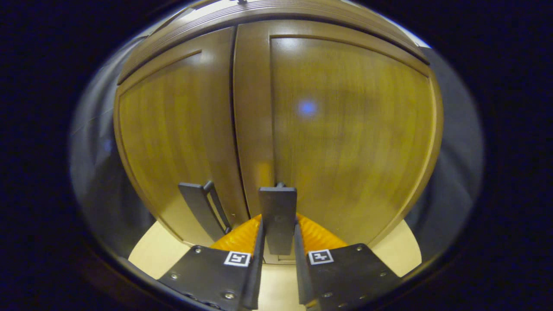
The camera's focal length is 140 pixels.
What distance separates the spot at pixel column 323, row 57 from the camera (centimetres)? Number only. 10.1
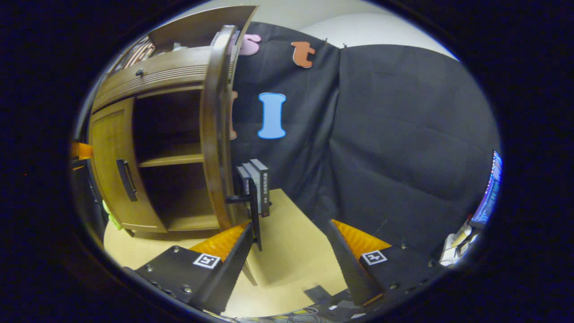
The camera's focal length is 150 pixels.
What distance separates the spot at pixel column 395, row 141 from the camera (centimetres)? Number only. 55.8
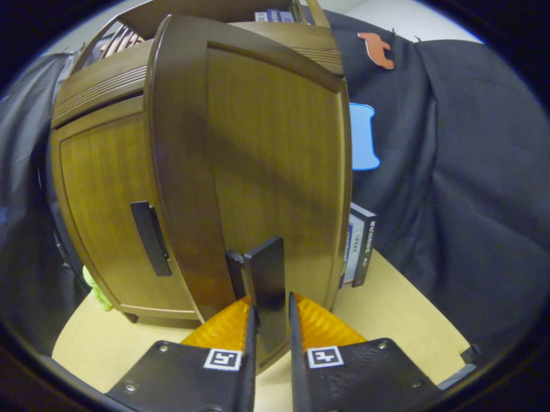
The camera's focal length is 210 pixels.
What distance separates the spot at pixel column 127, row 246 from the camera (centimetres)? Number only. 21.9
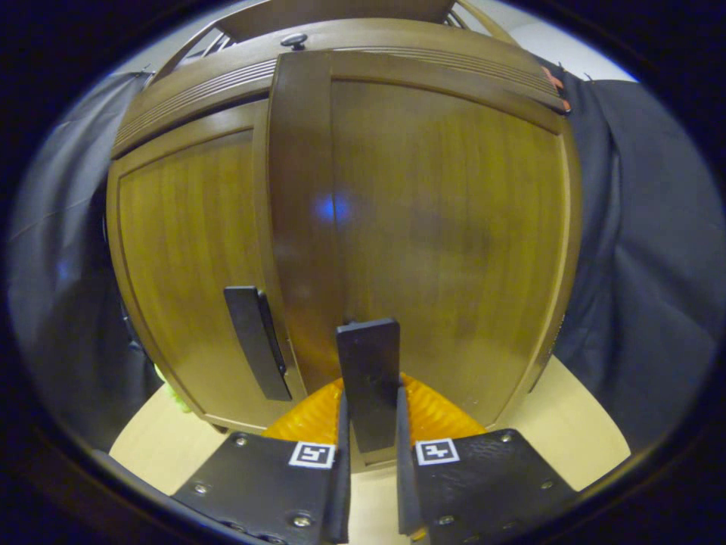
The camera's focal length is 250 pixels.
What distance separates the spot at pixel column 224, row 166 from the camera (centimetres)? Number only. 11.9
